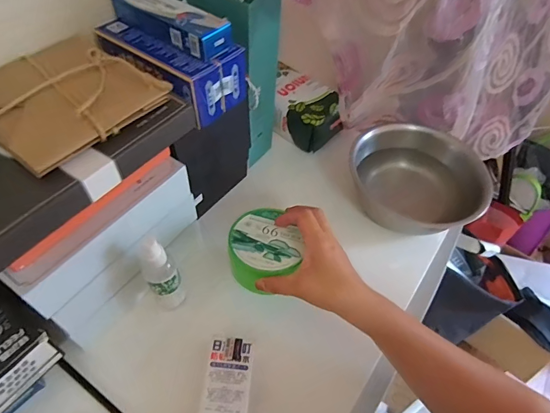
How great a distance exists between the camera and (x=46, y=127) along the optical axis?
1.032 ft

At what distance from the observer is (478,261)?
3.332ft

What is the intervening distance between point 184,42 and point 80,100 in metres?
0.125

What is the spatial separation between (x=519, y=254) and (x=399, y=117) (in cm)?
94.3

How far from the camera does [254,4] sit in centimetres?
43.5

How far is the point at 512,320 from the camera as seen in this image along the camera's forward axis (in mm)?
1130

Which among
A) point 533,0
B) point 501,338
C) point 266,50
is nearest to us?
point 266,50

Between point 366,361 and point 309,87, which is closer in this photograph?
point 366,361

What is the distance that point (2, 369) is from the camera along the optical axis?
1.075 feet

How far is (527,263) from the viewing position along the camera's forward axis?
4.134ft

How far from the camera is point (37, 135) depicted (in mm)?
309

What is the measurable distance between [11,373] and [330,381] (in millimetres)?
343

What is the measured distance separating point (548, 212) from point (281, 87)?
3.679 ft

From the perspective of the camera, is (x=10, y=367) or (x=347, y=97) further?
(x=347, y=97)

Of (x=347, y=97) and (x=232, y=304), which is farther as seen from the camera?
(x=347, y=97)

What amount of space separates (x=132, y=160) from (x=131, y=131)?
0.090 feet

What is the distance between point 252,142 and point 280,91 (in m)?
0.115

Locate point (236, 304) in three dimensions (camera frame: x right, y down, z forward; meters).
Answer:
(-0.051, 0.131, 0.479)

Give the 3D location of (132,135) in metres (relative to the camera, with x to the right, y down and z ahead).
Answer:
(-0.132, -0.065, 0.348)

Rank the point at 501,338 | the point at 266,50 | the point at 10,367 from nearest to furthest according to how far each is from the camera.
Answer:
1. the point at 10,367
2. the point at 266,50
3. the point at 501,338

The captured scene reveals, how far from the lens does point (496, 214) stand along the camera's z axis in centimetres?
118.1

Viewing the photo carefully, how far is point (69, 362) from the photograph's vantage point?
1.385 feet

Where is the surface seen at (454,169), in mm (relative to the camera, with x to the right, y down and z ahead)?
(293, -58, 606)
